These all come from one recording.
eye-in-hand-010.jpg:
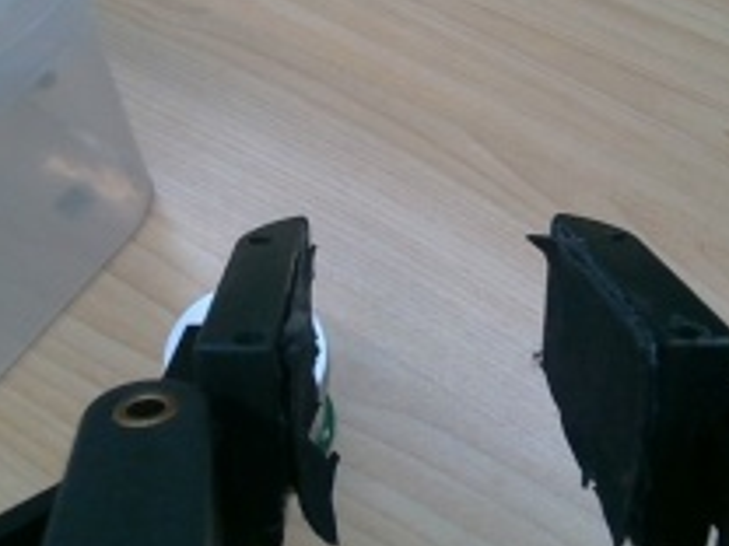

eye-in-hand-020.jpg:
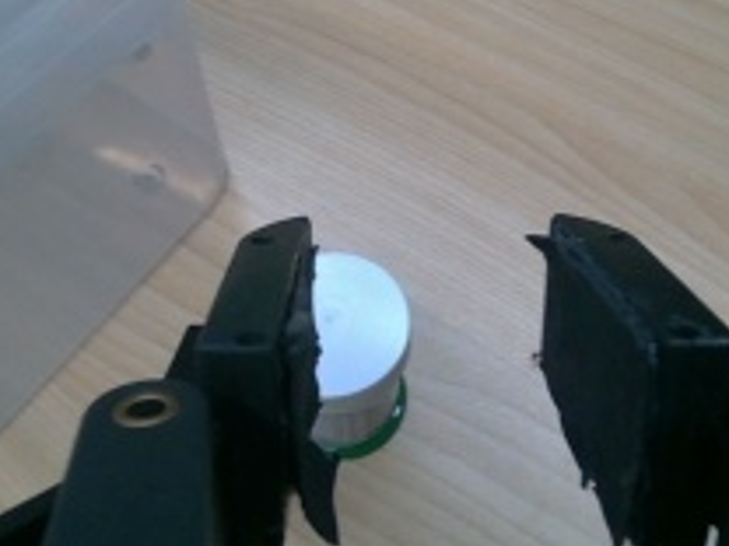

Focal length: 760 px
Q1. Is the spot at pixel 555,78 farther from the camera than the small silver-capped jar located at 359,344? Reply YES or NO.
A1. YES

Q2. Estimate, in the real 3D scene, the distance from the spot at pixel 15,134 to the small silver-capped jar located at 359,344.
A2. Looks like 9.5 cm.

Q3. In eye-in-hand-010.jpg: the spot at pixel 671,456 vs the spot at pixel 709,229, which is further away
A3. It's the spot at pixel 709,229.

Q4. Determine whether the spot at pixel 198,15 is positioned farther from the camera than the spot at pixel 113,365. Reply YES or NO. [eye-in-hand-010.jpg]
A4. YES

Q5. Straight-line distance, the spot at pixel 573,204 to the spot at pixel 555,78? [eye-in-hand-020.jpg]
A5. The distance is about 6.1 cm.

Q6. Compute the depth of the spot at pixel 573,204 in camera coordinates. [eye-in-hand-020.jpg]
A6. Approximately 27.1 cm.

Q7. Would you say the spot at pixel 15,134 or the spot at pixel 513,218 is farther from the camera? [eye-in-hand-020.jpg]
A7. The more distant is the spot at pixel 513,218.

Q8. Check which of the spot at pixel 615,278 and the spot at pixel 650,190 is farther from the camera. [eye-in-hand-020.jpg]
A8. The spot at pixel 650,190 lies farther out.

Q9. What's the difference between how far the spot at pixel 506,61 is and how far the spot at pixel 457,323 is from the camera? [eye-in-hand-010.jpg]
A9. Around 5.7 cm, I think.

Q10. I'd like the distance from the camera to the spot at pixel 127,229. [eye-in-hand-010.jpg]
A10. Its depth is about 26.4 cm.

